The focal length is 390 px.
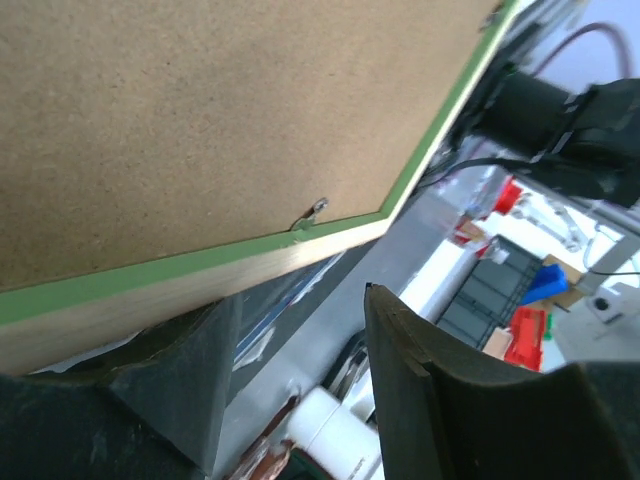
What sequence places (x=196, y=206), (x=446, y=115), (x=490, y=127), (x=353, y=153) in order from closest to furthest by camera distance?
1. (x=196, y=206)
2. (x=353, y=153)
3. (x=446, y=115)
4. (x=490, y=127)

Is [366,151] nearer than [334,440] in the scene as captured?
Yes

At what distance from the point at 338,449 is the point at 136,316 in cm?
49.1

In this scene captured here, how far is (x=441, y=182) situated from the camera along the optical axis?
40.8cm

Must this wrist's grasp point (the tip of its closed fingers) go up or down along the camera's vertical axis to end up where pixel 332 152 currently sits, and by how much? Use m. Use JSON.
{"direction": "up", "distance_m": 0.054}

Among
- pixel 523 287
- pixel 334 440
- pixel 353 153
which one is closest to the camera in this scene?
pixel 353 153

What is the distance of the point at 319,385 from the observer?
0.574m

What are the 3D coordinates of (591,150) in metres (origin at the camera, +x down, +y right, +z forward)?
(-0.069, 0.197, 0.284)

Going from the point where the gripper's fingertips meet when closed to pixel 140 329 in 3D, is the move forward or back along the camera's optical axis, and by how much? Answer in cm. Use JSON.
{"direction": "back", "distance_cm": 4.6}

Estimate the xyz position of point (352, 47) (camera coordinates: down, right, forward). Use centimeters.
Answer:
(-5.9, 0.9, 11.7)

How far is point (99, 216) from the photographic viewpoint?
7.9 cm

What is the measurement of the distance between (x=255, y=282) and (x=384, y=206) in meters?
0.129

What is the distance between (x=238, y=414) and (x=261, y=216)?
220mm

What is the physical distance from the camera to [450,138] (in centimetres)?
31.4

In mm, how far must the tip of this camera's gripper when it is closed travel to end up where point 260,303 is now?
69

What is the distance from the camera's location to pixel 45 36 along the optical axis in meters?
0.054

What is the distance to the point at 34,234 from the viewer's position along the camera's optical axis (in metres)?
0.070

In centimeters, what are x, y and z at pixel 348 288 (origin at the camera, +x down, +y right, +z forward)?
(4.0, 2.4, 36.2)

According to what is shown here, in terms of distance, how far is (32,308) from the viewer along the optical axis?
0.239 ft

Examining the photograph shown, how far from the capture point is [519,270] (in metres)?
2.592

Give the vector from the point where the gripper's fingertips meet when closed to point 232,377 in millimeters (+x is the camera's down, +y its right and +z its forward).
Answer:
(62, -48, 87)

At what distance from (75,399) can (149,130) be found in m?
0.051

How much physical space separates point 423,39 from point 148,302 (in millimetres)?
142

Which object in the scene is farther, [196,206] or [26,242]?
[196,206]

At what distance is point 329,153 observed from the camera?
0.481 feet

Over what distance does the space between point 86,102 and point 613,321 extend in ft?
2.804
